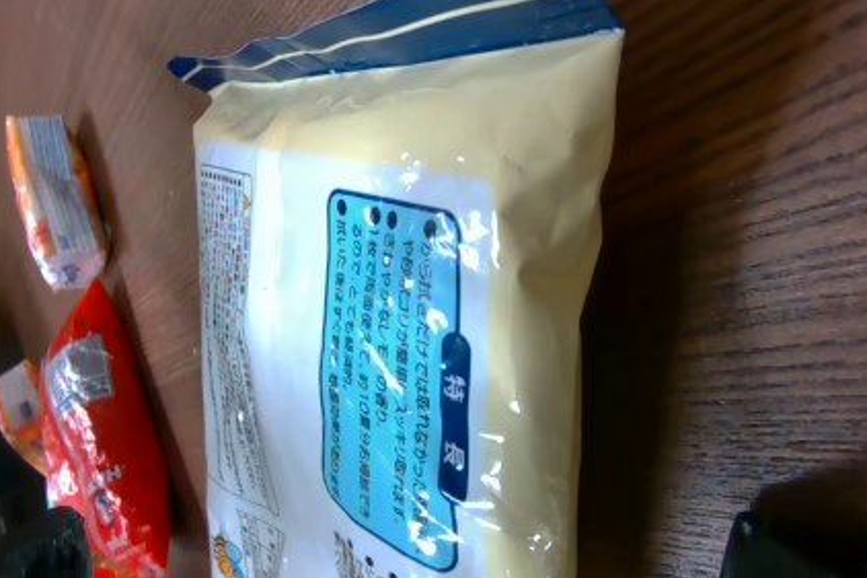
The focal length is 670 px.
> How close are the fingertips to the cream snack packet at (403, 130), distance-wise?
Approximately 6.4 centimeters.
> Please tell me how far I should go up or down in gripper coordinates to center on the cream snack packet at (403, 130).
Up: 5.0 centimeters.
